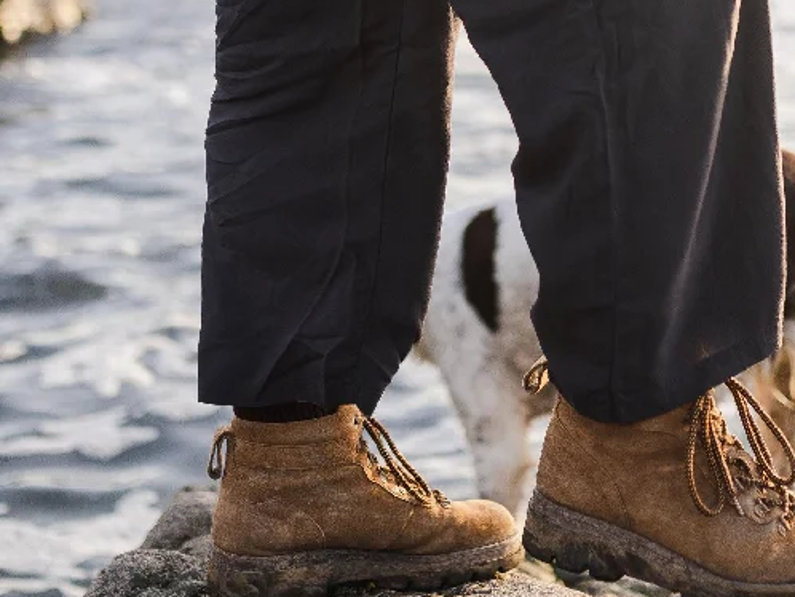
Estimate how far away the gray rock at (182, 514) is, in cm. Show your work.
Edges: (139, 546), (214, 491)
Real size ≈ 18.7 cm
Apparent size = √((214 - 139)² + (546 - 491)²) = 93 px
Focal length ≈ 1560 px
Distance = focal length × real size / apparent size = 1560 × 18.7 / 93 = 313.7 cm
